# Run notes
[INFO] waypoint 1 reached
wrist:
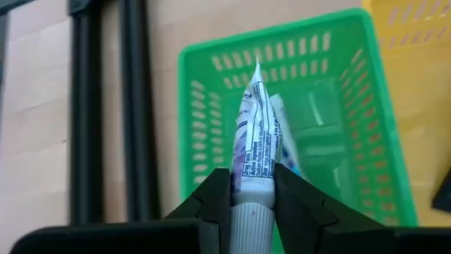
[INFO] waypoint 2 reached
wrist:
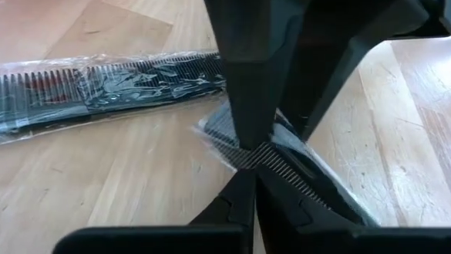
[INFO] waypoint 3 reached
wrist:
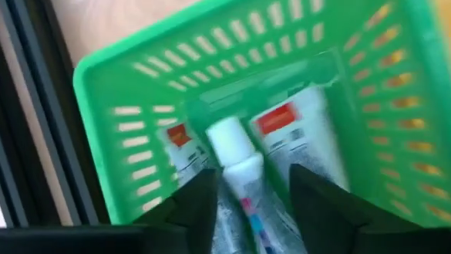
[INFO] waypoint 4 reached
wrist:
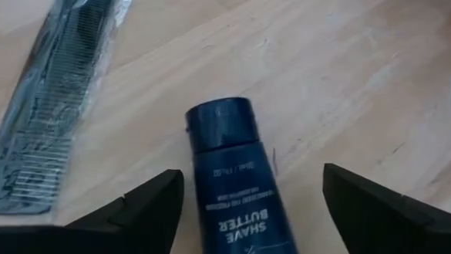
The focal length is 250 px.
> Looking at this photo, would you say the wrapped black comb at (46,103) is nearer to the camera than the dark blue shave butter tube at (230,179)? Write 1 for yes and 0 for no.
0
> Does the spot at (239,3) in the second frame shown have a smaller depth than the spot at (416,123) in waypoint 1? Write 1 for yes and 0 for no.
1
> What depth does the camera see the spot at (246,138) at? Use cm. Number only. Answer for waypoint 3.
12.2
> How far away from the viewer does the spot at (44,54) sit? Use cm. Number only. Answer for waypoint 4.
12.4
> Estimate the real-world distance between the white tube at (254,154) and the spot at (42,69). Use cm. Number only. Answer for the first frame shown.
30.0
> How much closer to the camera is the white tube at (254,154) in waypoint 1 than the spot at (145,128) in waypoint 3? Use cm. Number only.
2.2
